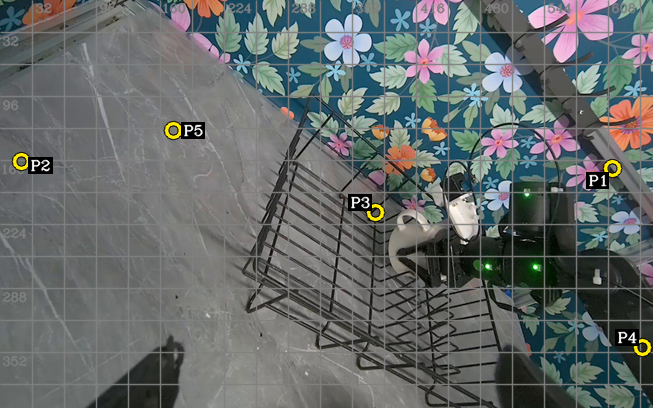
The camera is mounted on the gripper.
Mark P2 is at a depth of 334 millimeters.
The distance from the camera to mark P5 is 465 millimeters.
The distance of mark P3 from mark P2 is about 551 millimeters.
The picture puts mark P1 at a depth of 632 millimeters.
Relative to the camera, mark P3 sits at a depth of 697 millimeters.
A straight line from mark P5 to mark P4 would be 584 millimeters long.
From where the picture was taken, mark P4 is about 302 millimeters away.
